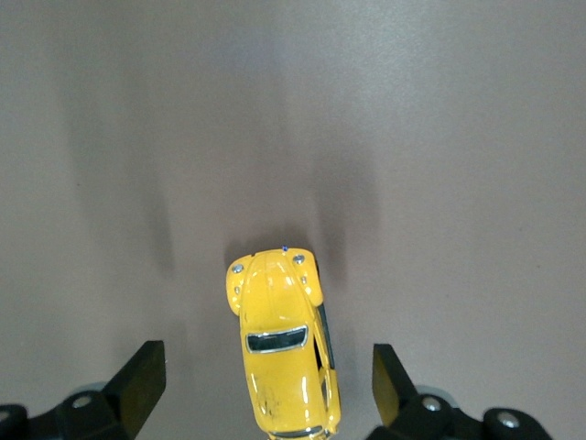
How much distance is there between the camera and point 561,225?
18.0 cm

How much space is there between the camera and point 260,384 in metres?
0.164

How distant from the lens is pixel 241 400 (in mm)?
204

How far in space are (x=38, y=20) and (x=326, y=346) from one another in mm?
225

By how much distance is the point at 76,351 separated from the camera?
206 millimetres

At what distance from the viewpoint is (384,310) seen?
19.2 cm

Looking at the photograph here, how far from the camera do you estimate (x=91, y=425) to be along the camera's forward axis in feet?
0.313

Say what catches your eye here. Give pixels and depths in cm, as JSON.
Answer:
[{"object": "yellow beetle car", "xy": [277, 330], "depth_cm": 16.5}]

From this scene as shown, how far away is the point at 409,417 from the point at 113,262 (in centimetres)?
17.0

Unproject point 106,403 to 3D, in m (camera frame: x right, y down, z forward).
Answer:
(-0.057, 0.055, 0.106)

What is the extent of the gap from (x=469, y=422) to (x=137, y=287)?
171 millimetres

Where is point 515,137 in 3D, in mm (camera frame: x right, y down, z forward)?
(111, -42, 176)

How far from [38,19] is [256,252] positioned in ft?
0.543

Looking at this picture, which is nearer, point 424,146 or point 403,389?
point 403,389

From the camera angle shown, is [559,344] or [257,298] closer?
[257,298]

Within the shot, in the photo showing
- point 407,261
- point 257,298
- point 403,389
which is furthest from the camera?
point 407,261

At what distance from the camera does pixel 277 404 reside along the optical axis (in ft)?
0.538

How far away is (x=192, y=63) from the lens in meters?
0.181
